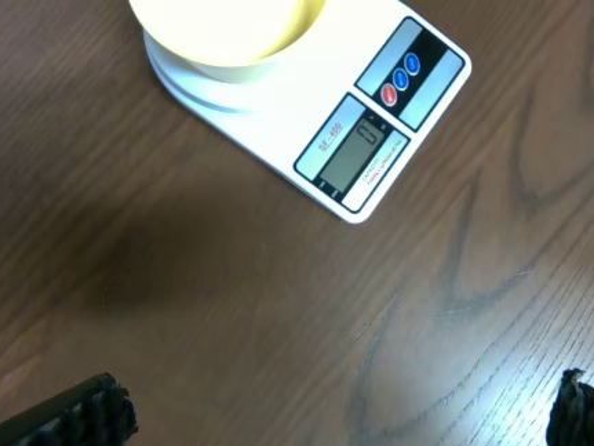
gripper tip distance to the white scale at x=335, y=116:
24.7cm
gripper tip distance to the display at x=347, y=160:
23.3cm
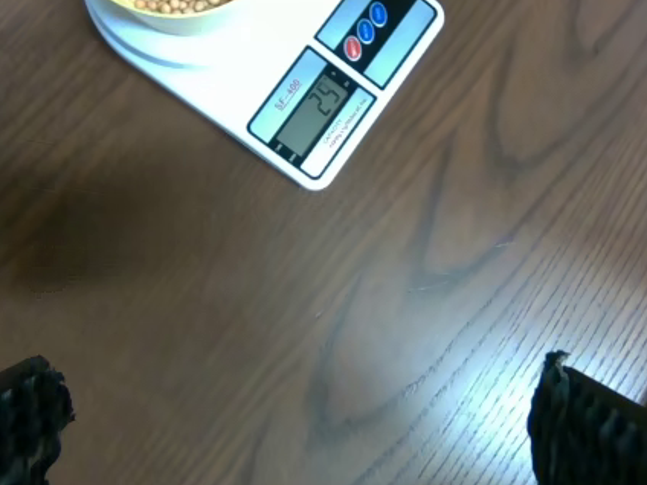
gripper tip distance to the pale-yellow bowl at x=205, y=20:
21.9cm
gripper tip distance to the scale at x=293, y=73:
24.8cm
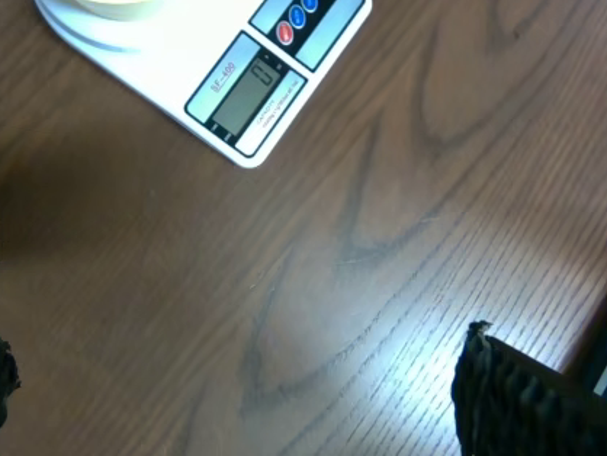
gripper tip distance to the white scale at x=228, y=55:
24.7cm
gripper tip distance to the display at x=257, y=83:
24.0cm
